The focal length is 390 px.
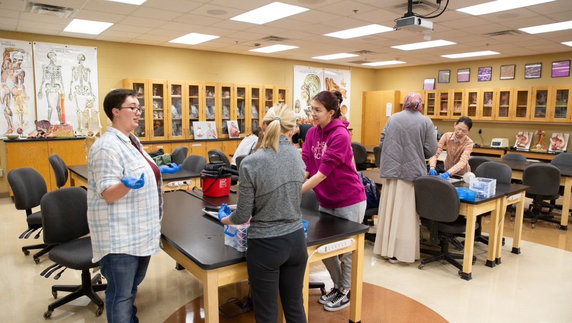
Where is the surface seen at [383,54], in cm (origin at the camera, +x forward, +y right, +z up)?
(874, 220, 241)

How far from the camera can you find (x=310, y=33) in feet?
21.4

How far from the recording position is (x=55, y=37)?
22.4 ft

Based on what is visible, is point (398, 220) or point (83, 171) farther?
point (83, 171)

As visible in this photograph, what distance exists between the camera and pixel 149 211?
79.0 inches

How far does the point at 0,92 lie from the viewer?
648cm

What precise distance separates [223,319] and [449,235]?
232 cm

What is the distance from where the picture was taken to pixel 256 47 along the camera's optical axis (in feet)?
26.2

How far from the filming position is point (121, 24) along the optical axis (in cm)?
595

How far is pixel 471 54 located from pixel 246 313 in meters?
8.13

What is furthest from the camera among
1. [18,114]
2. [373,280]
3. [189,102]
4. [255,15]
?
[189,102]

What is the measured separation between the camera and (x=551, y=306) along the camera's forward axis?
123 inches

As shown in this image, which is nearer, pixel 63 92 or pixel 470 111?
pixel 63 92

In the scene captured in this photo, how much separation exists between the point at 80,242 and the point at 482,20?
5.62 meters

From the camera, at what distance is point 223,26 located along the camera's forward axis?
6.02m

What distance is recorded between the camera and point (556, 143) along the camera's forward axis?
27.1ft

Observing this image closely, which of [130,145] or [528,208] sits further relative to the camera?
[528,208]

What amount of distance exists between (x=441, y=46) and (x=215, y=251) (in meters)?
7.07

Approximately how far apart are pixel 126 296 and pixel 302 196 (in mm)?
1479

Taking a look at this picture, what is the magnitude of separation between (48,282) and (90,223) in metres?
2.00

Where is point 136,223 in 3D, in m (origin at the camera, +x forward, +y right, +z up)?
(1.96, -0.76, -0.31)

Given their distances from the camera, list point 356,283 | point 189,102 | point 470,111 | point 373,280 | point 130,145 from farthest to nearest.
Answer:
point 470,111
point 189,102
point 373,280
point 356,283
point 130,145

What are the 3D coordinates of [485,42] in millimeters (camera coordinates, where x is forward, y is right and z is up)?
(7117, 3659, 2180)
